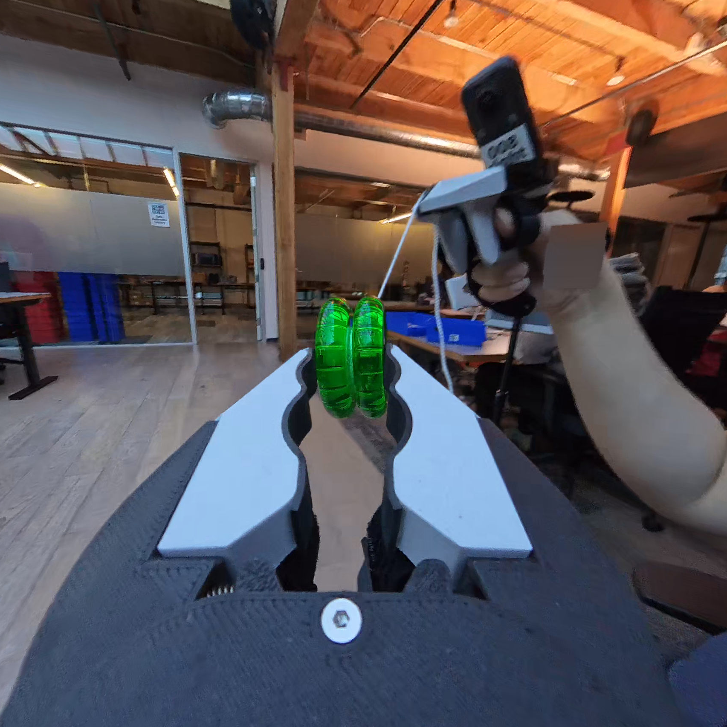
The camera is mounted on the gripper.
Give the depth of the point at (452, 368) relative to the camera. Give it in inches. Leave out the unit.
104.7
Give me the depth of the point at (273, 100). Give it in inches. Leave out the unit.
134.4
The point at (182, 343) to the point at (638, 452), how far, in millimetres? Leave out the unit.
5259
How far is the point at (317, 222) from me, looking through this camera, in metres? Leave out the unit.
5.037
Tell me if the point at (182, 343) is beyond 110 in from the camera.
Yes.
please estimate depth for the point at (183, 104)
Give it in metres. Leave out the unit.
4.118
